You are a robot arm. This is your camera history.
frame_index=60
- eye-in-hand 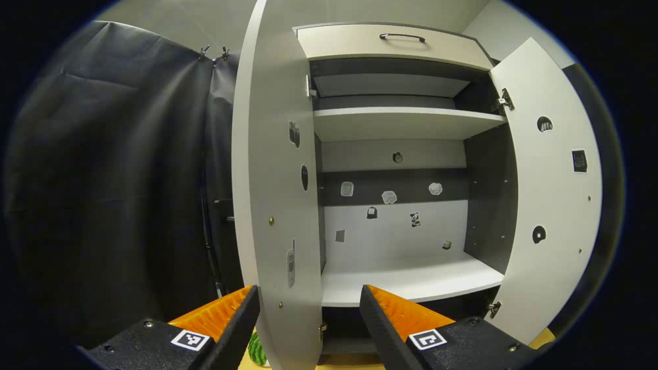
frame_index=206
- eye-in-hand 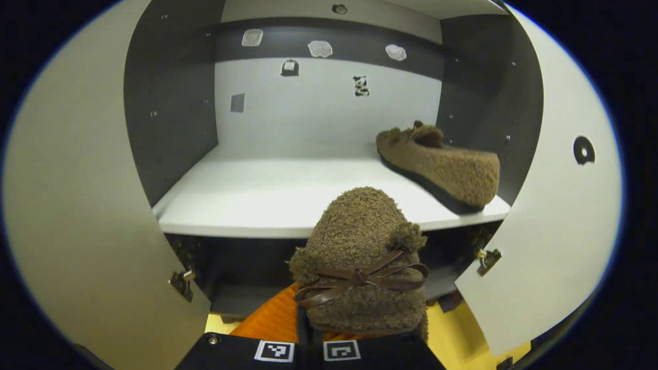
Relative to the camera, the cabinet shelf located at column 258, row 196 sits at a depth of 22.3 cm.
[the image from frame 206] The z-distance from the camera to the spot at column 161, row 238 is 16.0 cm.
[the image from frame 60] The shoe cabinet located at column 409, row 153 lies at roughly 63.7 cm from the camera.
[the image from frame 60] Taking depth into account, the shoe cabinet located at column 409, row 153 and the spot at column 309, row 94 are 41.1 cm apart.
